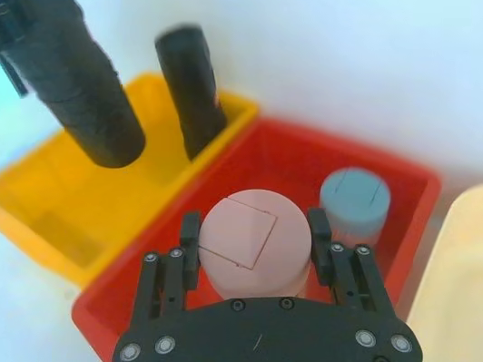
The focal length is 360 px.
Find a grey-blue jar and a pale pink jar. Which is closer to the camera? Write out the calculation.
Grey-blue jar: pixel (355, 197), depth ≈ 25.9 cm
Pale pink jar: pixel (251, 243), depth ≈ 14.2 cm
Depths: 14.2 < 25.9
Closer: pale pink jar
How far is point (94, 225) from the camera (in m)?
0.374
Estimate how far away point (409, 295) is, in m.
0.273
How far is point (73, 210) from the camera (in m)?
0.390
